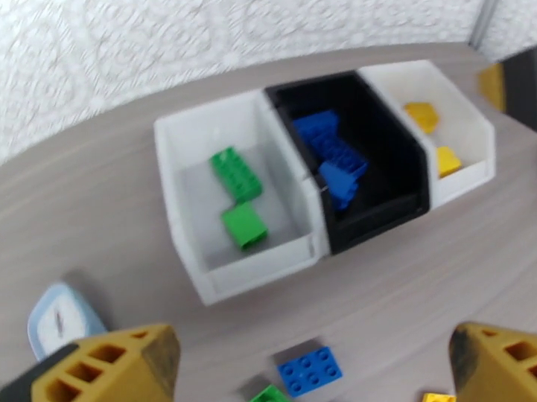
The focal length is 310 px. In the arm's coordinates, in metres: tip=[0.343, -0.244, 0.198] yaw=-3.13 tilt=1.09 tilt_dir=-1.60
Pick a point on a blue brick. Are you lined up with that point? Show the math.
Blue brick: at (308, 369)
Spot straight below the gripper: (291, 371)
Offset right in the picture: about 0.015 m
Offset up in the picture: about 0.002 m
Picture right, in the arm's axes = (cos(yaw), sin(yaw)) = (cos(-3.13), sin(-3.13)) = (-1.000, -0.012)
Picture up, in the arm's axes = (-sin(yaw), cos(yaw)) = (0.012, -1.000)
Move = offset right * picture right + offset up * picture up = 0.015 * (-1.000, -0.012) + 0.002 * (0.012, -1.000) = (-0.015, -0.002) m
New position = tip + move = (0.343, -0.244) + (-0.015, -0.002) = (0.328, -0.246) m
Length of the move = sqrt((-0.015)^2 + (-0.002)^2) = 0.015 m
Lined up (within 0.02 m)? 0.015 < 0.02, so yes
